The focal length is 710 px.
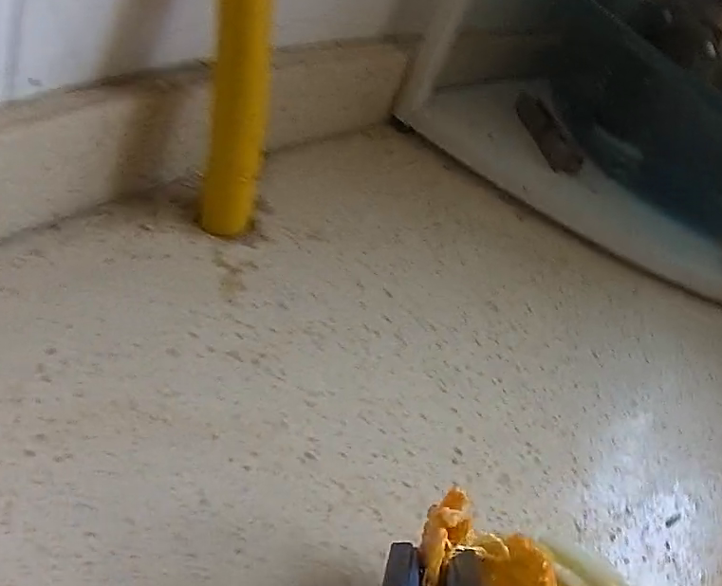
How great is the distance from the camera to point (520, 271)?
28.9 centimetres

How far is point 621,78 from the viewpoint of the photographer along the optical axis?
322 mm

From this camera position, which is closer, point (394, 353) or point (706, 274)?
point (394, 353)

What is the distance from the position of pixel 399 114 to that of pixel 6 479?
251mm

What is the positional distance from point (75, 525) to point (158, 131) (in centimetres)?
13.9

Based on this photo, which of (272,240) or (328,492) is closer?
(328,492)

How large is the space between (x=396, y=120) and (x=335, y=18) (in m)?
0.075

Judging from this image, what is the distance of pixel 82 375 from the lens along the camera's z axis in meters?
0.184

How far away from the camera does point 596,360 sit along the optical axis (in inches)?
10.34

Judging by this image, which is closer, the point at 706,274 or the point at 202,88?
the point at 202,88

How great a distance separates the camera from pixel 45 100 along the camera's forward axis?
204mm

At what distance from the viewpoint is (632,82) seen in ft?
1.038

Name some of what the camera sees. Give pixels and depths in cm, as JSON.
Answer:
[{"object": "speckled countertop", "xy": [143, 405], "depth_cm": 18.3}, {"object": "orange peel", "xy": [449, 533], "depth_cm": 13.1}]

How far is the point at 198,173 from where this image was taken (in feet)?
0.856

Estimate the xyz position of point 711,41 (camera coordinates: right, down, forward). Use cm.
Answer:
(17.8, -13.8, 32.2)

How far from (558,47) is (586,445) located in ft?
0.781

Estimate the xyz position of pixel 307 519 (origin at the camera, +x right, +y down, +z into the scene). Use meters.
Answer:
(-0.014, 0.057, 0.174)

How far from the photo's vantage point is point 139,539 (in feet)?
0.507
